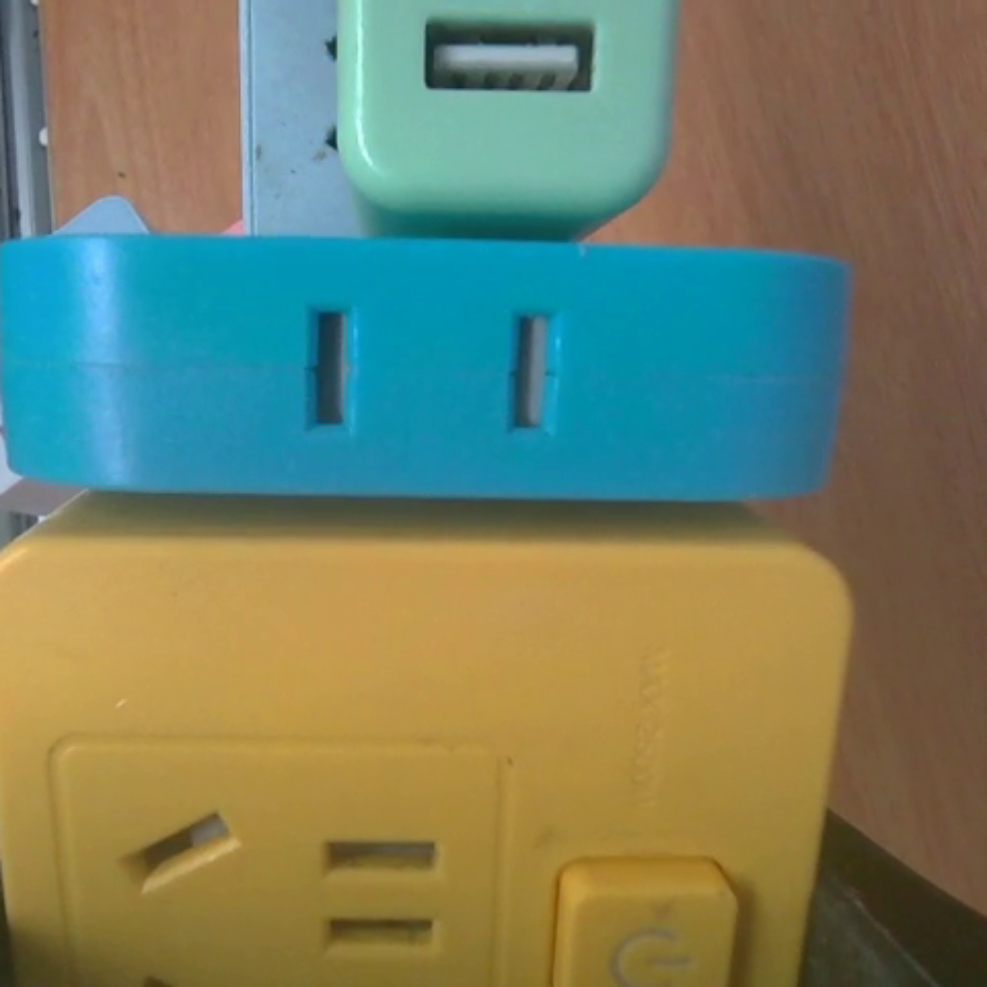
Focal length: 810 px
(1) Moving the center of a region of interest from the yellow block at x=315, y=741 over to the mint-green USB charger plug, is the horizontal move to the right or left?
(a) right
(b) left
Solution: (a) right
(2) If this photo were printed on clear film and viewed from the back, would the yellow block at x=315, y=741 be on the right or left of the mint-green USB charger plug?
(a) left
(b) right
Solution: (b) right
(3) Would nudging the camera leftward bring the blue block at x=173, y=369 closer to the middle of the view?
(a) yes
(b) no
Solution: (a) yes
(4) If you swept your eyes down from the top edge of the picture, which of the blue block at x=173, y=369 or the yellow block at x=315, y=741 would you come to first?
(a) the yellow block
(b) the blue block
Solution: (b) the blue block
